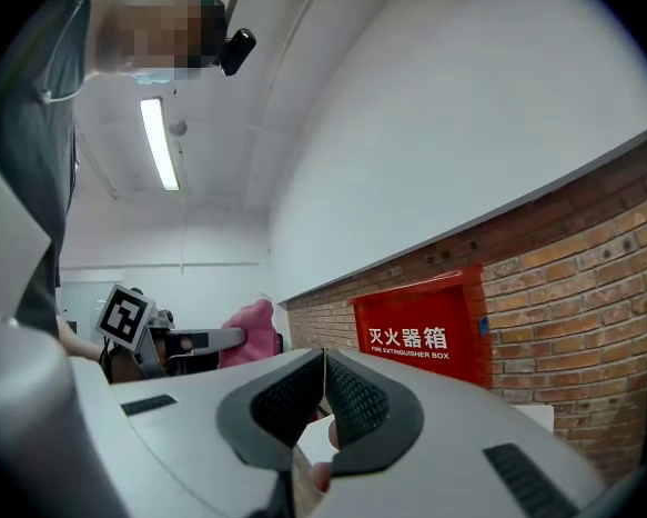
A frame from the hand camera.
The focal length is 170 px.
distance camera to the surface at (202, 255) ... 2.32 metres
the surface at (481, 264) distance from lens ... 0.48 metres
estimated depth of the surface at (241, 169) ... 1.89 metres
the surface at (410, 145) distance from lens ... 0.57 metres
camera range to the surface at (281, 140) ... 1.61 metres
